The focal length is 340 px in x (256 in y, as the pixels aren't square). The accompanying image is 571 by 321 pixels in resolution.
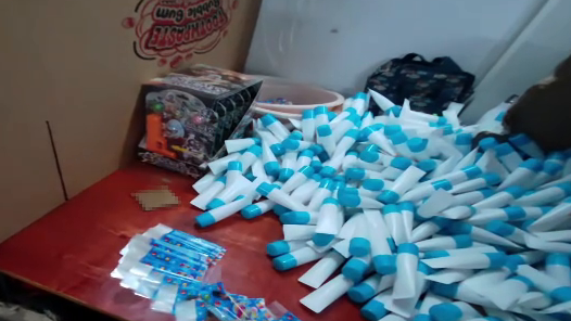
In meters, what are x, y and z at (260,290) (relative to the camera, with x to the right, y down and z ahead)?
(-0.035, 0.237, 0.443)

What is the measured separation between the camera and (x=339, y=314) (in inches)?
17.01

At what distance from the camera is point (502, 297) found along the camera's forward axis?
445 millimetres

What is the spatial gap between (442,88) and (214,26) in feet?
1.774

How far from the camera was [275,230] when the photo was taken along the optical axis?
555 millimetres

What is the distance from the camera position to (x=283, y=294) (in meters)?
0.442

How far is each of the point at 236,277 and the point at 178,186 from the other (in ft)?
0.835

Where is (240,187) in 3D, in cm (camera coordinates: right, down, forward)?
(-8.4, 6.6, 61.2)

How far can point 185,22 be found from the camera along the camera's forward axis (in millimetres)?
639

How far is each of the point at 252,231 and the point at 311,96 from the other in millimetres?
622

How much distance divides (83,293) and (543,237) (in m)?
0.676

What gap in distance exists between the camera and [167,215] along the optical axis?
1.743 feet

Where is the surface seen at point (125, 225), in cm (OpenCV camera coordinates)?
(-25.0, 13.2, 49.0)

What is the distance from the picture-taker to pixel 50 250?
0.416 m

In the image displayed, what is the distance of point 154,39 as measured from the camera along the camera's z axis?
0.570 metres

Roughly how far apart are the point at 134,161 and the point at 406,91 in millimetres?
653

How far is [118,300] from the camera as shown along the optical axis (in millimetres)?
366
